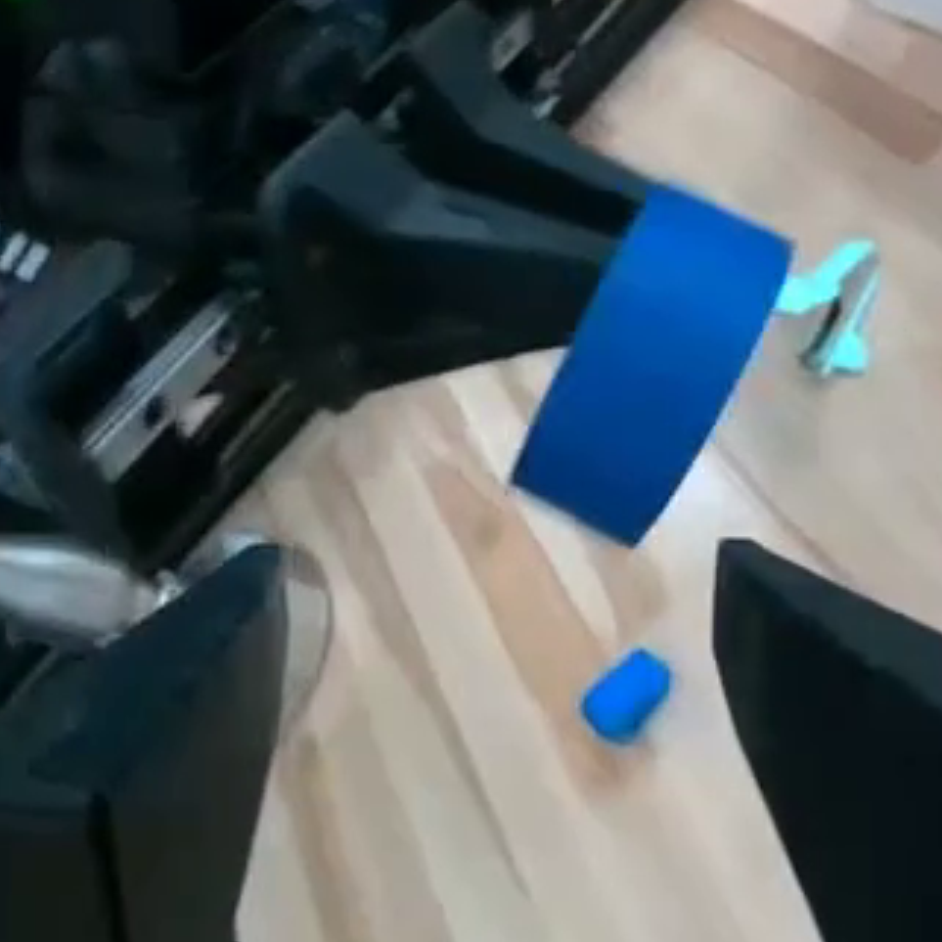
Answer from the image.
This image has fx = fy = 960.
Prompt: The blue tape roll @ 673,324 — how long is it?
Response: approx. 55mm

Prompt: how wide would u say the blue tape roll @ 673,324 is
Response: approx. 25mm

